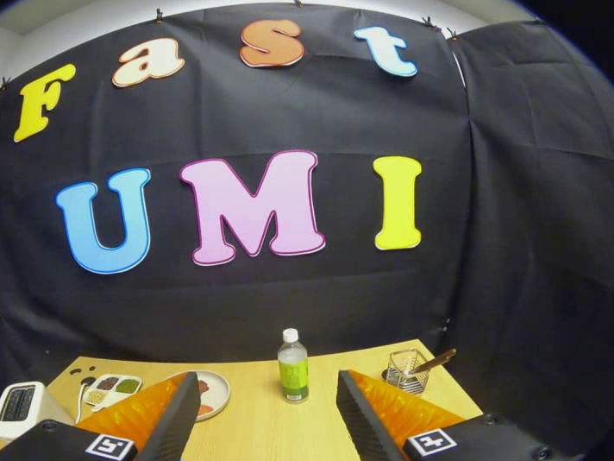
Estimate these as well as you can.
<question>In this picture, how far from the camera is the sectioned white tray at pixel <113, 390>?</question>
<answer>0.496 meters</answer>
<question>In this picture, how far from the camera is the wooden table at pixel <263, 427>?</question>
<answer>0.443 meters</answer>
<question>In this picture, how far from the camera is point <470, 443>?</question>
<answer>0.052 meters</answer>
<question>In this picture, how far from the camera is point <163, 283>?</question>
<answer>0.720 meters</answer>
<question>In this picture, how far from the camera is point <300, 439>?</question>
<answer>0.407 meters</answer>
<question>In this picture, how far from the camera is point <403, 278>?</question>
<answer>0.847 meters</answer>
